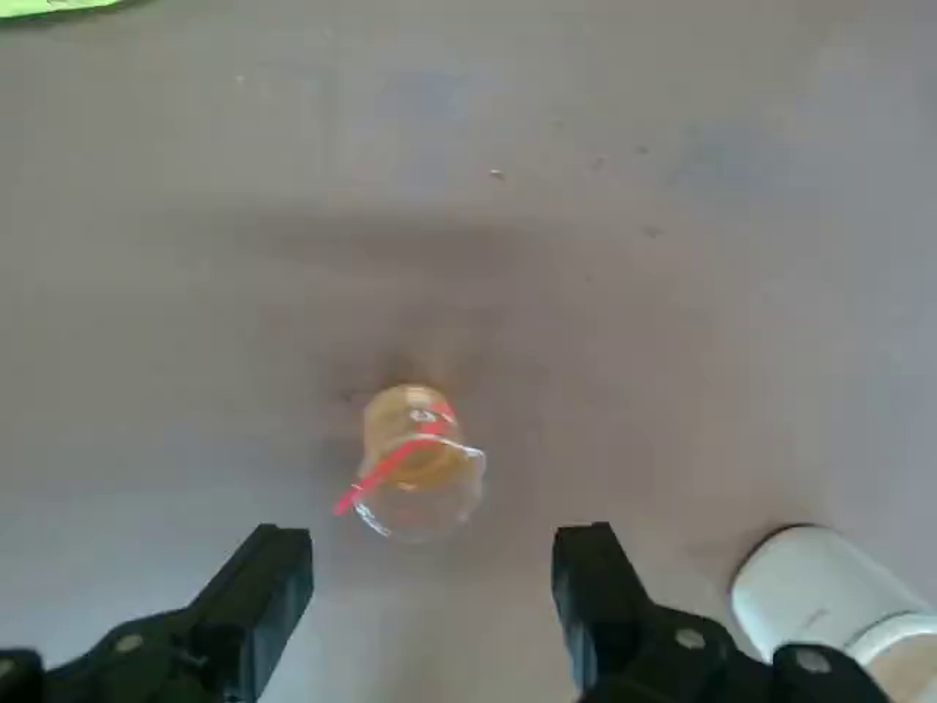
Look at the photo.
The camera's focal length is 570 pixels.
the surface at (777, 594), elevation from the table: 5.2 cm.
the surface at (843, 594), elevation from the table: 8.6 cm.
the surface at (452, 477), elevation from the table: 5.5 cm.
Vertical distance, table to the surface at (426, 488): 4.9 cm.
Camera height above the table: 39.8 cm.
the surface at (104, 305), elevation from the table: 0.0 cm.
